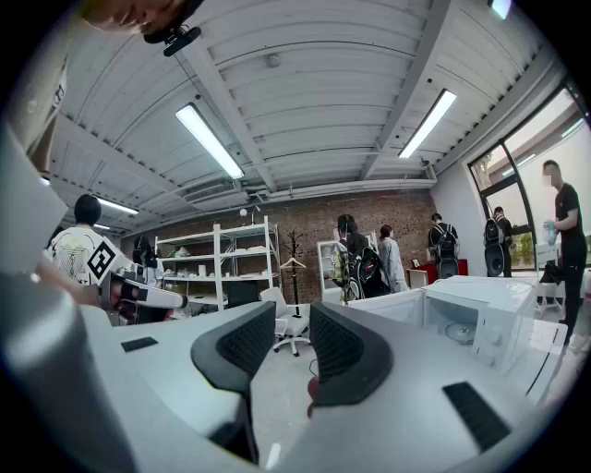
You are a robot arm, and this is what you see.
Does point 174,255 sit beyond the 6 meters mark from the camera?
No
